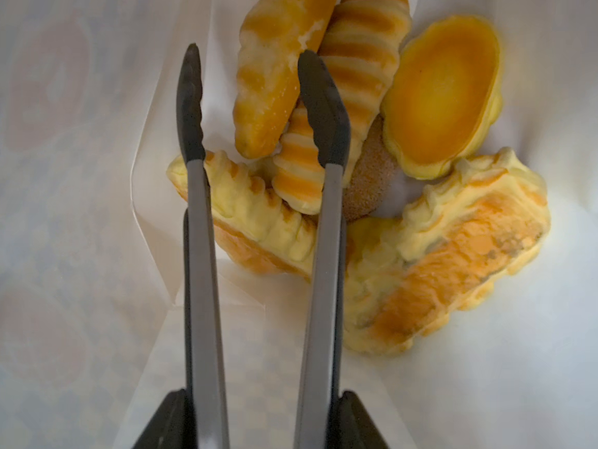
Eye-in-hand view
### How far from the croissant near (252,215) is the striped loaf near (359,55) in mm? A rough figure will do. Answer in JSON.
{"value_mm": 101}

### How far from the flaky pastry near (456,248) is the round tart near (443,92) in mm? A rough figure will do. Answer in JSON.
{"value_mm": 79}

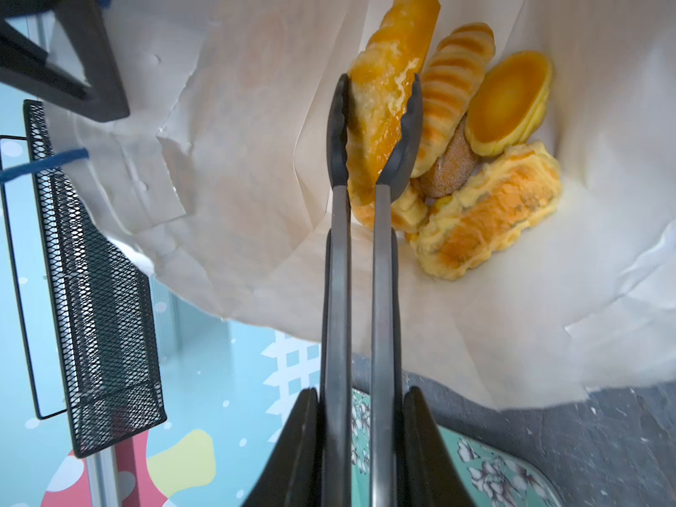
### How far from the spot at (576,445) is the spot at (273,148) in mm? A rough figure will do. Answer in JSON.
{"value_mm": 389}

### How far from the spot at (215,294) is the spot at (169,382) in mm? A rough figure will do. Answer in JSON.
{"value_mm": 480}

